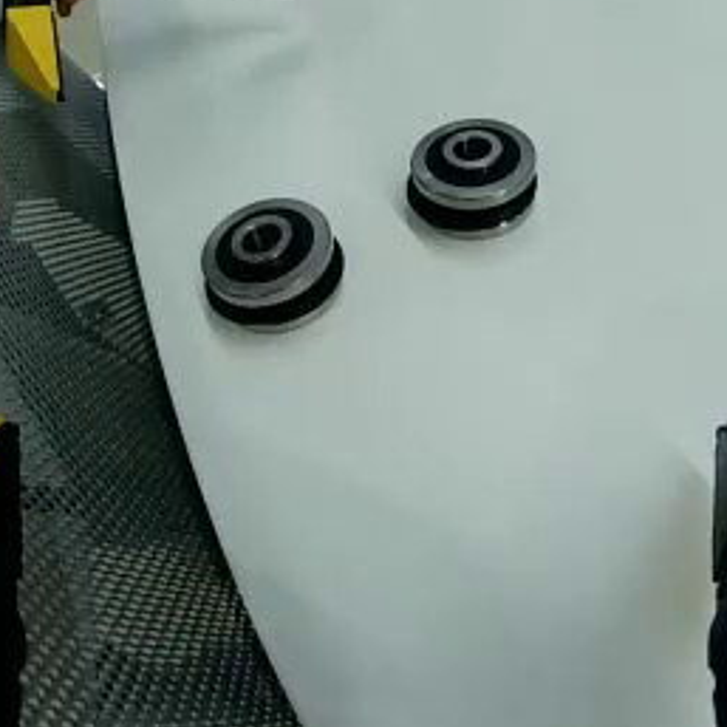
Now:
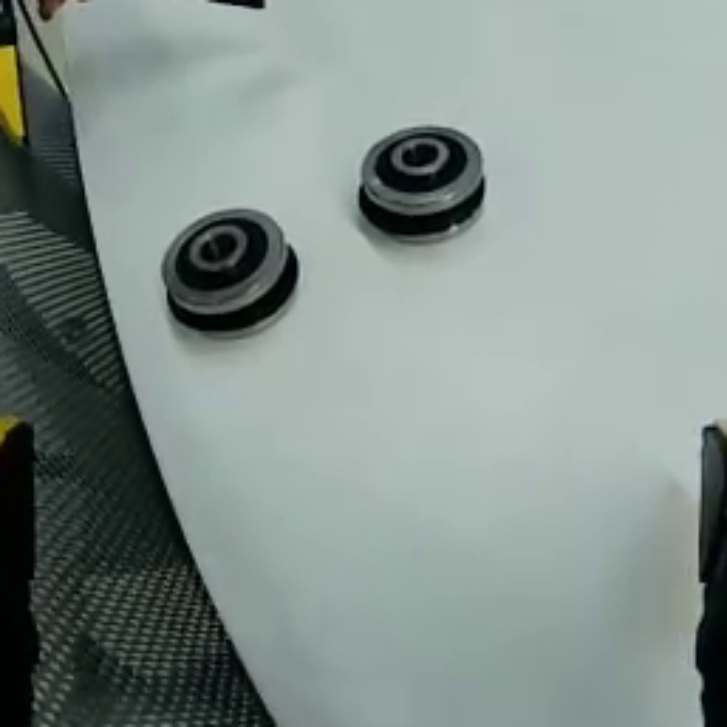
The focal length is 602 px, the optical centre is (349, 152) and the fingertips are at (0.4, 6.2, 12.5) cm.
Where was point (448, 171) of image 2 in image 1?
[501, 166]
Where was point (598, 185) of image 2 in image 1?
[649, 177]
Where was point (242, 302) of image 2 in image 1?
[285, 296]
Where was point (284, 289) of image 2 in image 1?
[328, 283]
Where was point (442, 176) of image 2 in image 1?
[495, 171]
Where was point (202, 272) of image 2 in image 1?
[243, 264]
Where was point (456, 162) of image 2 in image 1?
[509, 157]
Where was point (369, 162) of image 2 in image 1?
[418, 154]
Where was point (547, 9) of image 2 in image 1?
out of view
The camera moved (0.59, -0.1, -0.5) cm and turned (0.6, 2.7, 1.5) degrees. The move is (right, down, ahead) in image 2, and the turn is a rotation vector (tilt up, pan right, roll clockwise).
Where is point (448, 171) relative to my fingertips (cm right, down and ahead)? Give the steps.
In image 1: (501, 166)
Lens distortion: too large to triangulate
Estimated depth ≈ 19.5 cm
Right of the camera = (x − centre x) × depth ÷ focal length = (448 − 349) × 19.5 ÷ 602 = 3.2 cm
Down from the camera = (y − centre y) × depth ÷ focal length = (171 − 152) × 19.5 ÷ 602 = 0.6 cm
Offset = (right, down, depth) − fingertips = (3.2, 0.6, 19.5) − (0.4, 6.2, 12.5) = (2.8, -5.6, 7.0) cm
Would closing now pinch that exact spot? no
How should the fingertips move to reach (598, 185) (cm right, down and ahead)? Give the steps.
In image 1: (649, 177)
Lens distortion: too large to triangulate
Estimated depth ≈ 20.3 cm
Right of the camera ≈ 8.9 cm
Down from the camera ≈ 1.2 cm
Offset = (right, down, depth) − fingertips = (8.9, 1.2, 20.3) − (0.4, 6.2, 12.5) = (8.5, -5.0, 7.8) cm
Would closing now pinch that exact spot? no
